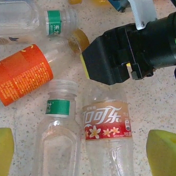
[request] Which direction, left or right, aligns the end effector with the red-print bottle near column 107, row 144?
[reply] Pretty sure it's right.
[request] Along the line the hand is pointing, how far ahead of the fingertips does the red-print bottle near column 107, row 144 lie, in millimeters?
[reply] Still 108mm.
